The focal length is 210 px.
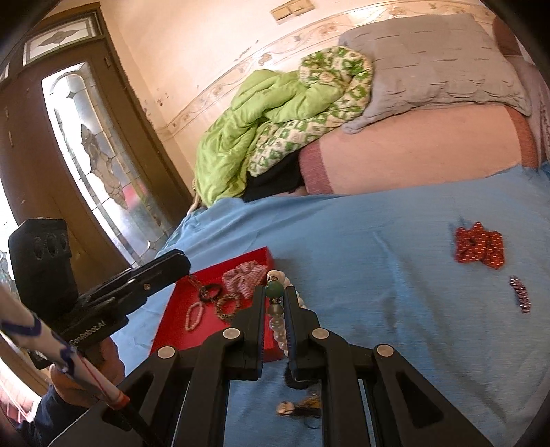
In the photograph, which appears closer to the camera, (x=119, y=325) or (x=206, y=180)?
(x=119, y=325)

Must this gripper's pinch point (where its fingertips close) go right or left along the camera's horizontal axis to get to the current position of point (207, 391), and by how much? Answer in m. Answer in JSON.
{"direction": "left", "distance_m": 0.020}

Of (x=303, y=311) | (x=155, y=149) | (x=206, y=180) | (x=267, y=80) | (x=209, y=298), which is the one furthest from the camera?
(x=155, y=149)

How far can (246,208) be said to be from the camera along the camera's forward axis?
67.7 cm

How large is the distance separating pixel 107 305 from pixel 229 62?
3.493ft

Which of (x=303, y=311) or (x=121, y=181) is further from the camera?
(x=121, y=181)

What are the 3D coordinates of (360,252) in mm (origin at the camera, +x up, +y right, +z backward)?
(-27, 158, -350)

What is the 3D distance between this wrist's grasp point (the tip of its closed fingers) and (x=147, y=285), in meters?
0.093

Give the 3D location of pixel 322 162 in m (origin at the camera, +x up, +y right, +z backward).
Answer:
(0.220, 0.149, -0.581)

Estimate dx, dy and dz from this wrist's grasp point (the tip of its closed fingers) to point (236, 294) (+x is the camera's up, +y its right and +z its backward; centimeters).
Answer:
(-7.1, -6.7, -25.5)

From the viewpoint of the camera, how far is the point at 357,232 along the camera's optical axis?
40.1 centimetres

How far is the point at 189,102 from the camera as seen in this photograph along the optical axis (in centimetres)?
95.0

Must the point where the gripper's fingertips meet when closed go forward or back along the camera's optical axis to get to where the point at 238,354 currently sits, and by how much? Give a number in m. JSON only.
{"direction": "back", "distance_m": 0.058}

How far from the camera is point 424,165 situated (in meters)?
0.417

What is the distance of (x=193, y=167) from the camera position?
128.1 cm

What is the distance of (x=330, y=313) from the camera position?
280 mm

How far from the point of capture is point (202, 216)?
80.3cm

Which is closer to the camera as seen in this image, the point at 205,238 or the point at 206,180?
the point at 205,238

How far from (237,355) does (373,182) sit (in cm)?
57.1

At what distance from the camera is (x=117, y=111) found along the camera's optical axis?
85.2cm

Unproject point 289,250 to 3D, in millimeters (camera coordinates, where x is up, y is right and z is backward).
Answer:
(-29, 40, -452)

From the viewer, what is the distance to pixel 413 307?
21.8 cm

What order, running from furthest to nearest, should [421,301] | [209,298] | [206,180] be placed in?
[206,180]
[209,298]
[421,301]

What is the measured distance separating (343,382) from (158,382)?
2.32 inches

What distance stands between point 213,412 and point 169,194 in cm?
133.2

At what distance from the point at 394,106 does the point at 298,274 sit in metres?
0.480

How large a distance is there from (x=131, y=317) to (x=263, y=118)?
0.792 metres
